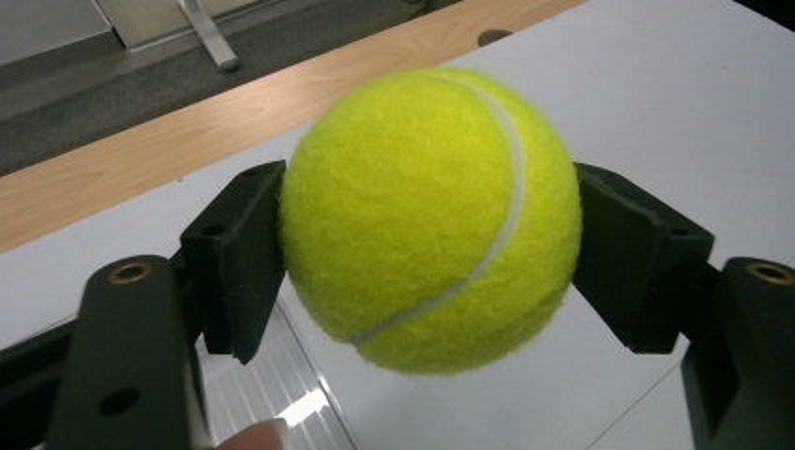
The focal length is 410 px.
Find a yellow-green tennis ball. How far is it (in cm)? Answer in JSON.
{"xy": [432, 220], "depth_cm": 7.7}
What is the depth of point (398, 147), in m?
0.080
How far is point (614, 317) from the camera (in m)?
0.088
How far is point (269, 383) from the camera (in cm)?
22.7
